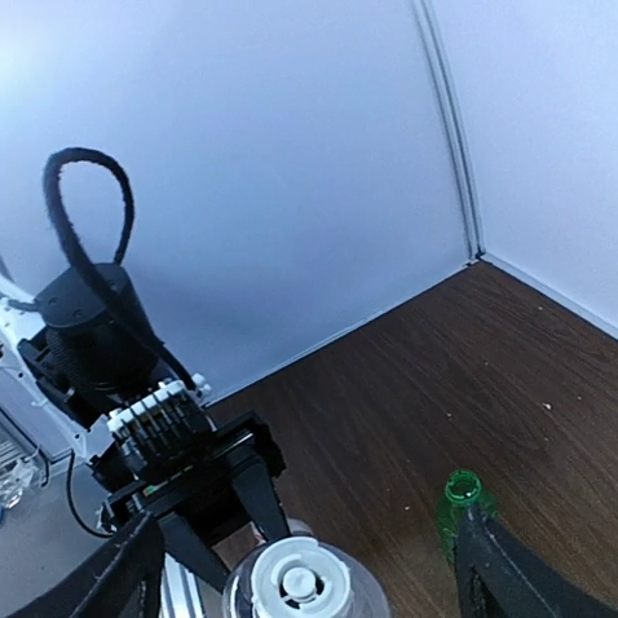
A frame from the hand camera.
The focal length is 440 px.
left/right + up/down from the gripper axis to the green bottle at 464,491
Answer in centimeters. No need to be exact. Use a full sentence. In the tool frame, pointing the fingers straight at the green bottle at 464,491 calls for a shift of 14 cm right and 20 cm down.
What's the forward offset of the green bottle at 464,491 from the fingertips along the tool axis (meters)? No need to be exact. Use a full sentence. In the gripper's forward direction, the gap from the tips to the green bottle at 464,491 measures 0.19 m.
